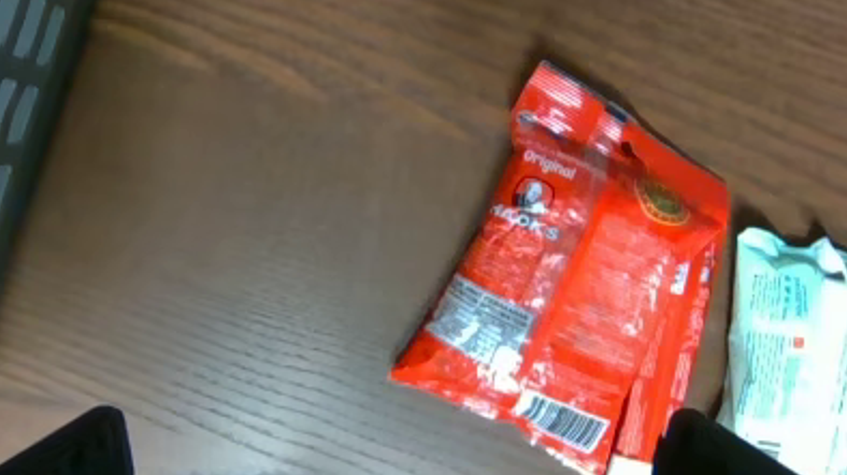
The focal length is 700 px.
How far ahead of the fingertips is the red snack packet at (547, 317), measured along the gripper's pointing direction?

Still 18.8 cm.

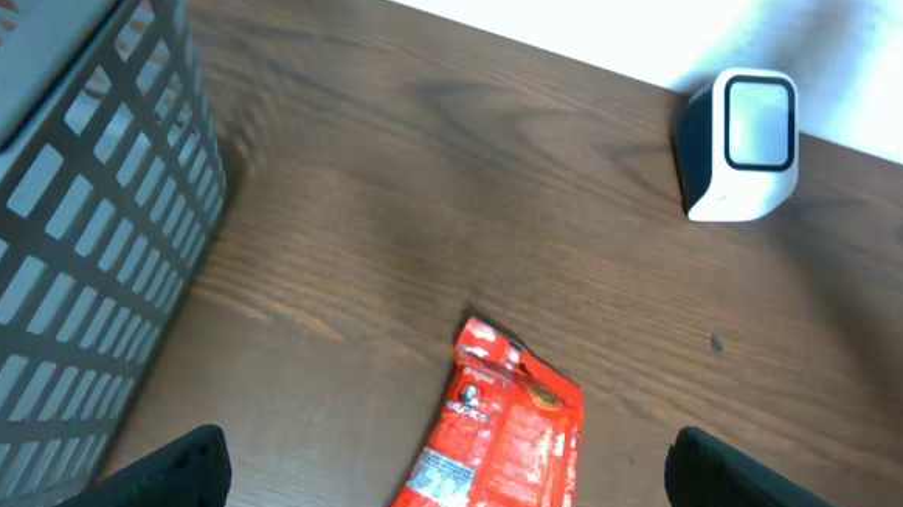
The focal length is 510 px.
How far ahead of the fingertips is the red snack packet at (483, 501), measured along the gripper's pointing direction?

Still 18.2 cm.

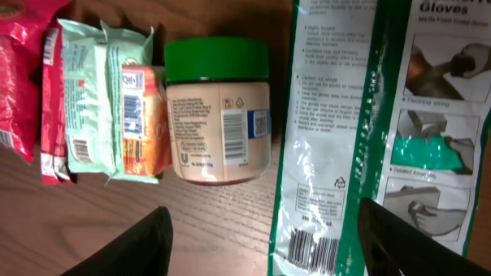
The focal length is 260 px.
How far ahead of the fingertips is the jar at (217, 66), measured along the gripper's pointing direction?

Still 7.4 cm.

